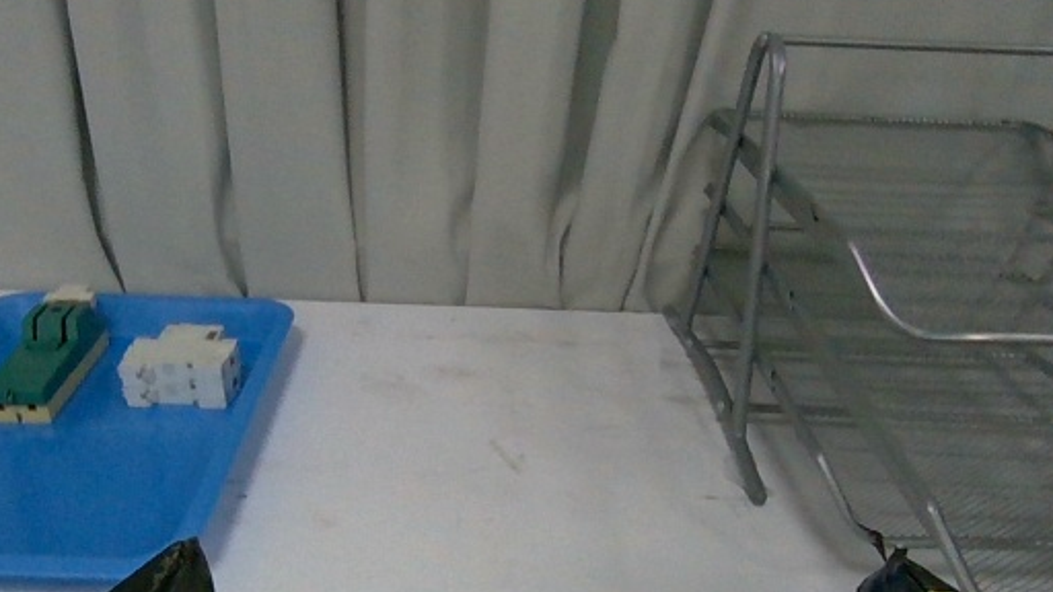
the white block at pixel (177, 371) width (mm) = 84
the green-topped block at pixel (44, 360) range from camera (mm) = 592
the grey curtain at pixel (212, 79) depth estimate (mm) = 644
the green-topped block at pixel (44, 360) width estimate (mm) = 54
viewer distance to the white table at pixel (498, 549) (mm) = 486
